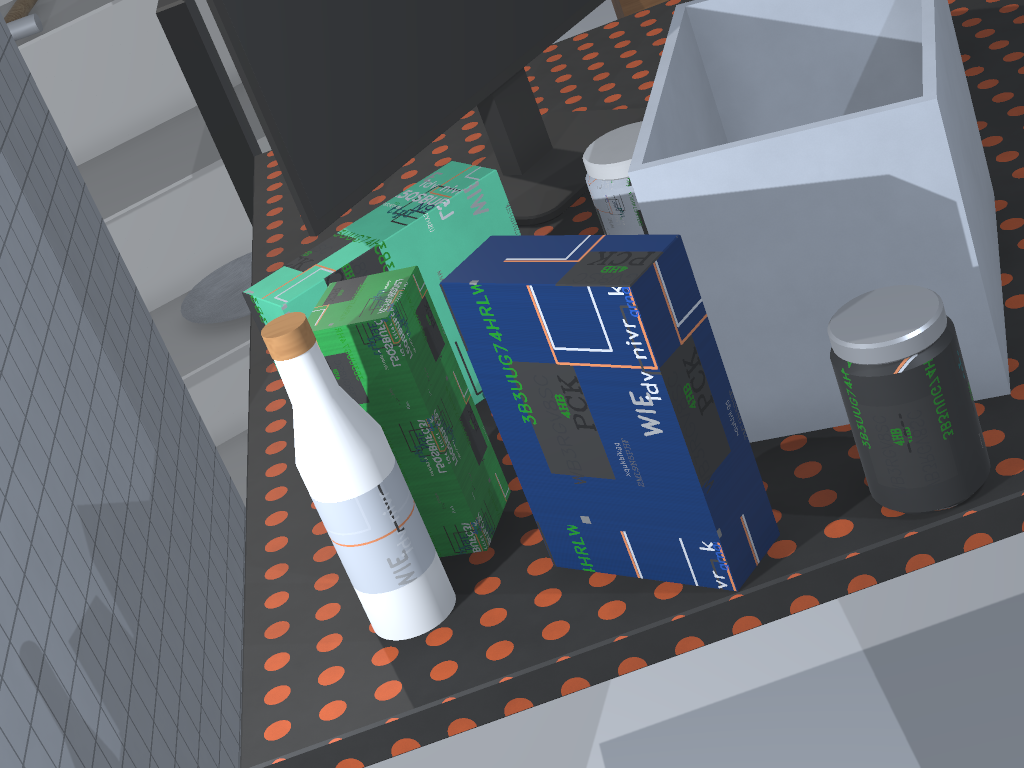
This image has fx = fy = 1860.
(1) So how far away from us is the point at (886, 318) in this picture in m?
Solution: 1.12 metres.
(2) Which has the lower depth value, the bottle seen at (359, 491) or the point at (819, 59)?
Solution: The bottle seen at (359, 491).
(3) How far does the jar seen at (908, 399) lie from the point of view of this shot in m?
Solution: 1.11 metres.
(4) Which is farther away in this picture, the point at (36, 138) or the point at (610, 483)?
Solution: The point at (36, 138).
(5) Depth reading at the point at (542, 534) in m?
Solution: 1.24 metres.
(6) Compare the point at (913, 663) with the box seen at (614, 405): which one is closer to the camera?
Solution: The box seen at (614, 405).
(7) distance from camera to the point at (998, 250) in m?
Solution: 1.41 metres.
